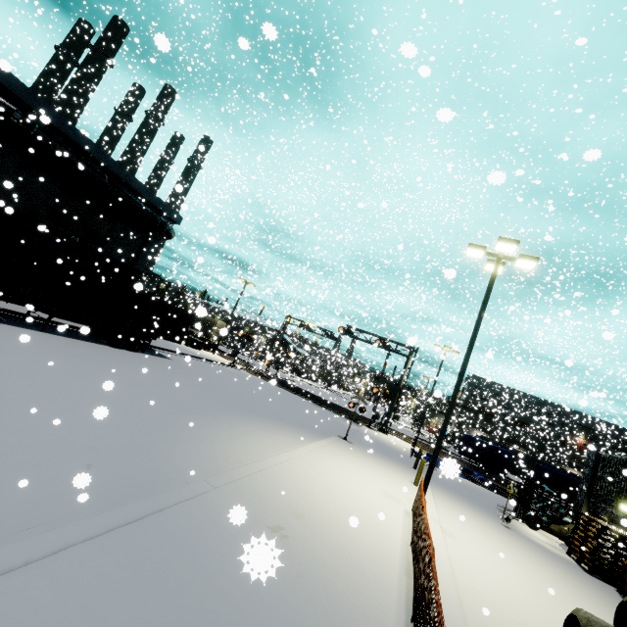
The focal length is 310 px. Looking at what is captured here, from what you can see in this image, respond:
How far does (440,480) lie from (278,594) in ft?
58.1

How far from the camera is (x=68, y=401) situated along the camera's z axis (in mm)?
8406

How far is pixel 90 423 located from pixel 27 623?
5682 mm

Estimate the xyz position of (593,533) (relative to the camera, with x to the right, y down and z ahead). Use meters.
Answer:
(12.28, 9.66, 13.77)

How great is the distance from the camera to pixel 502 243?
11.2 metres

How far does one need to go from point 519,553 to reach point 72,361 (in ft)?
59.5

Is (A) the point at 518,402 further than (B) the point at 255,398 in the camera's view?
Yes

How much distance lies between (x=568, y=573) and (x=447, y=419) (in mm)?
7190

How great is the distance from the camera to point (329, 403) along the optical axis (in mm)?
38062

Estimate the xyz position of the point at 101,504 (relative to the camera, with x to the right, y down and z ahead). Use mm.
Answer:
(-3422, 3075, 5059)

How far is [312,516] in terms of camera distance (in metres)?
7.04

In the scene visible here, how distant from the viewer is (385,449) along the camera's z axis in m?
20.9

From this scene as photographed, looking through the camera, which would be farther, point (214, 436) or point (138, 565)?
point (214, 436)

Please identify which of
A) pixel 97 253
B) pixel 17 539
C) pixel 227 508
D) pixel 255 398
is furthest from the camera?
pixel 97 253

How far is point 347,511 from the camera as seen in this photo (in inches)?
320

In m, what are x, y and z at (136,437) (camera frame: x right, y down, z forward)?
(-4.50, 3.15, 7.97)

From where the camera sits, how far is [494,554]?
396 inches

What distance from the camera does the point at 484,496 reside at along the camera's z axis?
19.8 meters

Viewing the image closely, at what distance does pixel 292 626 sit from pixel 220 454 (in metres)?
5.80

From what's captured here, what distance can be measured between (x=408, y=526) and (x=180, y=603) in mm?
7280

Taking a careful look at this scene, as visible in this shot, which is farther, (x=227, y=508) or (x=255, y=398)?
(x=255, y=398)

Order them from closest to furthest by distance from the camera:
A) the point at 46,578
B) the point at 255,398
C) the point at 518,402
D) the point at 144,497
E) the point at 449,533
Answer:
the point at 46,578 → the point at 144,497 → the point at 449,533 → the point at 255,398 → the point at 518,402

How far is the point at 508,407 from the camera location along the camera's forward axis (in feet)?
207
